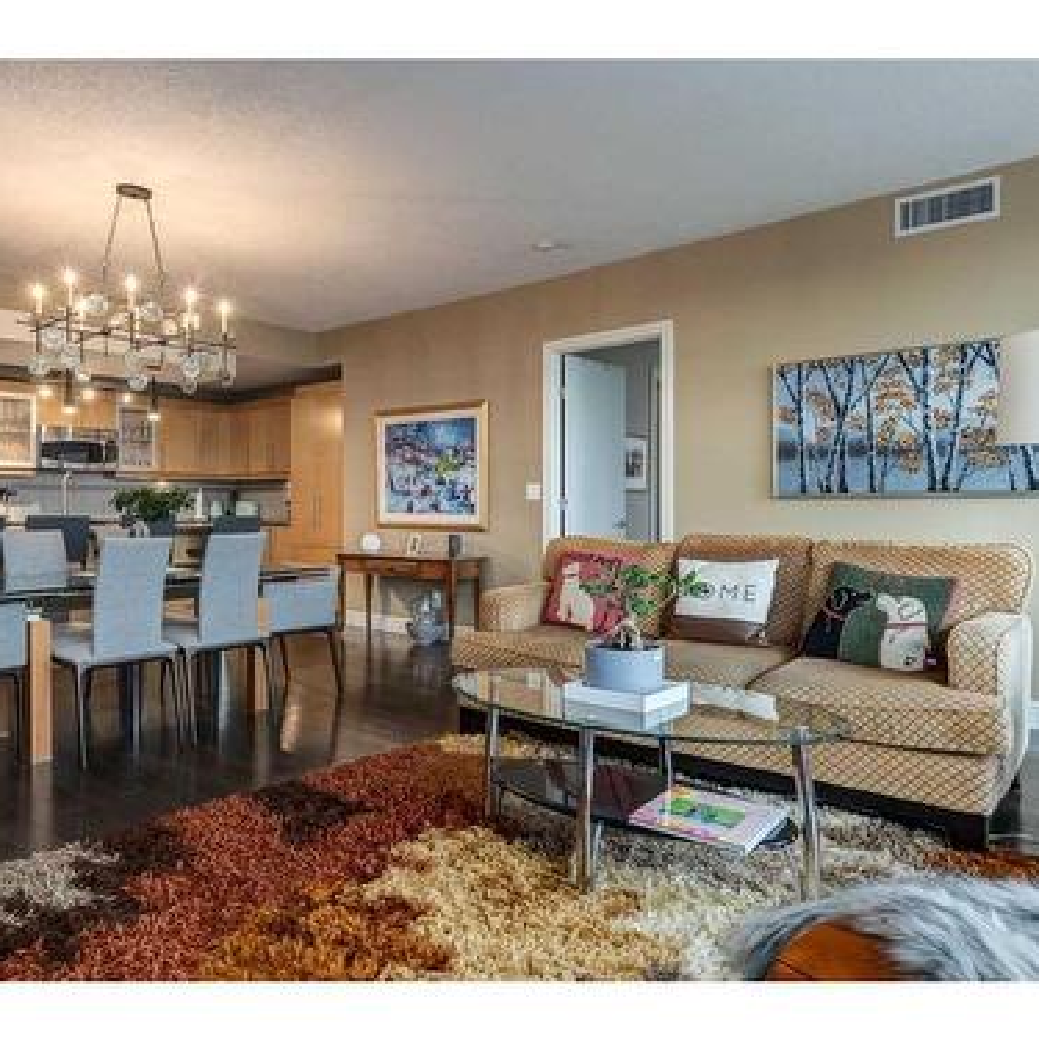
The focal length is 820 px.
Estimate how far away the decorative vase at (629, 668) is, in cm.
232.8
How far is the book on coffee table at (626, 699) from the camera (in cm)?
230.5
